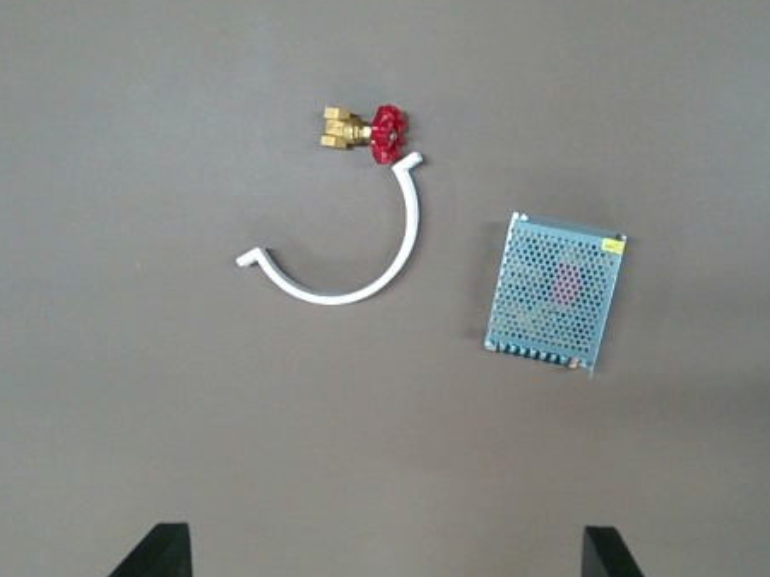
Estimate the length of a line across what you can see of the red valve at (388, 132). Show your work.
Physical span ≈ 5.1 cm
Edges: (385, 164), (391, 104)
Apparent span = sqrt((391 - 385)^2 + (164 - 104)^2) = 60 px
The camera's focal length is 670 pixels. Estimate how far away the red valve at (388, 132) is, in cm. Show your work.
Distance = focal length * physical span / apparent span = 670 * 5.1 / 60 = 56.9 cm
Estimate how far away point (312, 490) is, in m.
0.679
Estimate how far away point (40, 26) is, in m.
0.628
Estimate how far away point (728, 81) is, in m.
0.576
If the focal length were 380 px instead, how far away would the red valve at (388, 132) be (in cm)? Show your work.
Distance = focal length * physical span / apparent span = 380 * 5.1 / 60 = 32.3 cm
